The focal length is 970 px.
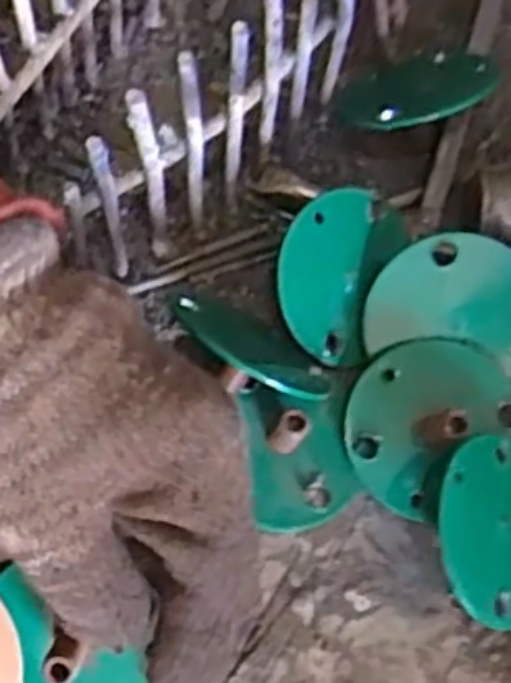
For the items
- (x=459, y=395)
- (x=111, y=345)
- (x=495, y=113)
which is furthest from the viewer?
(x=495, y=113)

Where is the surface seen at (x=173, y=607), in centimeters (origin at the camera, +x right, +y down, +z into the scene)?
(-2.6, 8.6, 30.7)

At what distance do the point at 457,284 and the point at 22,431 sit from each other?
18.6cm

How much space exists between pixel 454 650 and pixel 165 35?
0.971ft

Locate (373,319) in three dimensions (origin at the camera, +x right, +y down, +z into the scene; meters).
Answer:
(0.046, -0.008, 0.388)

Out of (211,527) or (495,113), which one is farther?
(495,113)

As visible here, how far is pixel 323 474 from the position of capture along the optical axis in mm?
374

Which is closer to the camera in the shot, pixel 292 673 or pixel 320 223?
pixel 292 673

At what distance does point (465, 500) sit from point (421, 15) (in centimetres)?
24.2

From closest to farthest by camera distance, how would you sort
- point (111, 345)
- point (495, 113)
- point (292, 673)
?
1. point (111, 345)
2. point (292, 673)
3. point (495, 113)

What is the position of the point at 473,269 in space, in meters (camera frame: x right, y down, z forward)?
(0.083, -0.027, 0.381)

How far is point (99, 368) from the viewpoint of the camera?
284 mm

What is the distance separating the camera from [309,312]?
0.382 meters

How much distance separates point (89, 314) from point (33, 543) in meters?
0.070

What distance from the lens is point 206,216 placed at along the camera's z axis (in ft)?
1.376

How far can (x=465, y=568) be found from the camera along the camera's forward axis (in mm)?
335

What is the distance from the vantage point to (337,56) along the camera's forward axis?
15.99 inches

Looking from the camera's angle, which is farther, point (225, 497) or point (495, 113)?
point (495, 113)

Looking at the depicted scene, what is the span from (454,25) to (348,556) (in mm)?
249

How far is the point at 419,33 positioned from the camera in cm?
46.2

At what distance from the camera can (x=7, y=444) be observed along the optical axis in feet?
0.906

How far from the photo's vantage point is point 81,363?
282mm

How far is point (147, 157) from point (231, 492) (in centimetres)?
12.7
